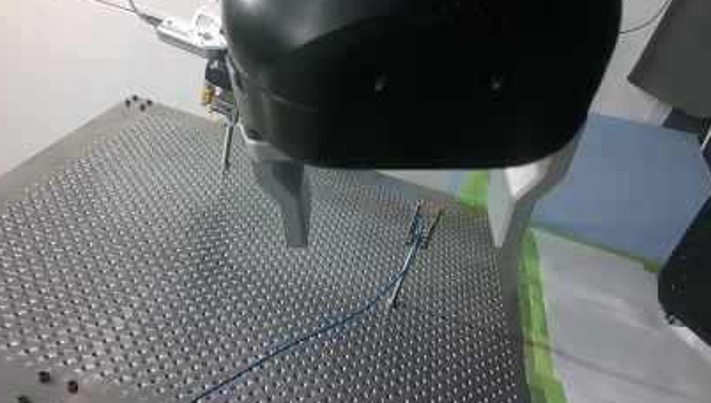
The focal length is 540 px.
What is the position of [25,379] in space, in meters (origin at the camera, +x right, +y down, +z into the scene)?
(-0.322, 0.174, 0.524)

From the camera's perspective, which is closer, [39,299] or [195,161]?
[39,299]

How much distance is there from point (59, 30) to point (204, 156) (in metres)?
0.892

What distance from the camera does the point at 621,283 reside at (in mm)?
999

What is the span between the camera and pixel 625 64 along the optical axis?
152.8 cm

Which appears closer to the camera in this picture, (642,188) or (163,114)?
(163,114)

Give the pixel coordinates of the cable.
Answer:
(333, 324)

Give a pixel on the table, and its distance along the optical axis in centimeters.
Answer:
[112,253], 70.4 centimeters

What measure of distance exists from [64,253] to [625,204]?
1.134 metres

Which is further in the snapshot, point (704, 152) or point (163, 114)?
point (704, 152)

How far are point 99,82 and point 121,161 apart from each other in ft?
2.790

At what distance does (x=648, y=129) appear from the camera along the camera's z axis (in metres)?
1.428

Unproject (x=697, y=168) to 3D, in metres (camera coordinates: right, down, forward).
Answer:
(0.847, -0.081, 1.331)

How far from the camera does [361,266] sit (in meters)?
0.823

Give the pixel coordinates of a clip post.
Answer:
(421, 225)

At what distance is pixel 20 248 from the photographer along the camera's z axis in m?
0.669

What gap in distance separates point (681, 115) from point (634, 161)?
1.034 feet

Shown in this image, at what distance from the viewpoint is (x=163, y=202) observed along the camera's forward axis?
829 mm

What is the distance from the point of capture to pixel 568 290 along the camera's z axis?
92.6 centimetres

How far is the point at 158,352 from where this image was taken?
59.0 cm
